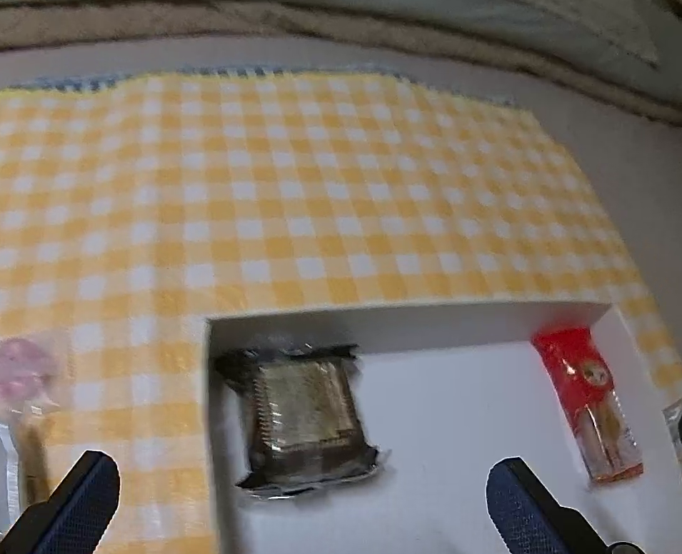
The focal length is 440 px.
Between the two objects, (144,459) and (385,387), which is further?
(385,387)

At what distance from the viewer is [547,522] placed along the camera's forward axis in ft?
0.238

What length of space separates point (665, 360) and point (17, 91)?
694mm

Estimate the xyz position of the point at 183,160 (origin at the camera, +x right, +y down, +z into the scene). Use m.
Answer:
(-0.122, -0.094, 0.332)

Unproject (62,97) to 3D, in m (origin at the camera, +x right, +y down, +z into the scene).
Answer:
(-0.264, -0.183, 0.351)

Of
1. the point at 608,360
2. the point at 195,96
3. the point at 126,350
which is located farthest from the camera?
the point at 195,96

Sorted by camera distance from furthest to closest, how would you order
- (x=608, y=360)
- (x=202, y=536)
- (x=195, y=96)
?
(x=195, y=96) → (x=608, y=360) → (x=202, y=536)

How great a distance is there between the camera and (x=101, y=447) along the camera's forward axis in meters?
0.198

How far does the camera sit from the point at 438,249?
34.3 cm

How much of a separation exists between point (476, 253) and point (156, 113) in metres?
0.301

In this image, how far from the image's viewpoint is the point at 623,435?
0.258 metres

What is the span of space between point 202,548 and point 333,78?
0.441 metres

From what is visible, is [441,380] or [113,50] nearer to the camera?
[441,380]

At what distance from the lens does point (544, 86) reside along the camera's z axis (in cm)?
67.7

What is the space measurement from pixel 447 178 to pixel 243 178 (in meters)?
0.184

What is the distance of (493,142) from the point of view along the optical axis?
1.519ft

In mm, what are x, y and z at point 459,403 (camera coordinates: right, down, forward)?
(75, 76, 264)

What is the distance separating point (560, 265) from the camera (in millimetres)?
377

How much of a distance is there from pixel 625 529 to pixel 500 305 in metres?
0.196

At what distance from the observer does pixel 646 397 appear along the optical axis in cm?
26.3

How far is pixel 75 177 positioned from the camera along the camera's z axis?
29.8 cm

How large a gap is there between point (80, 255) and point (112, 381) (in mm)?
95
